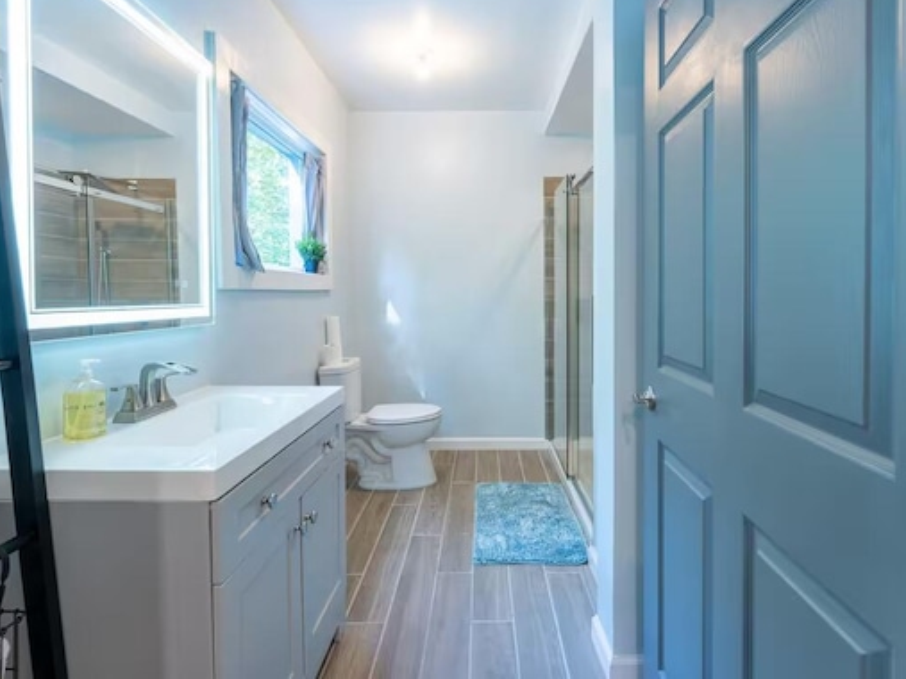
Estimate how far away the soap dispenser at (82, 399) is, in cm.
124.2
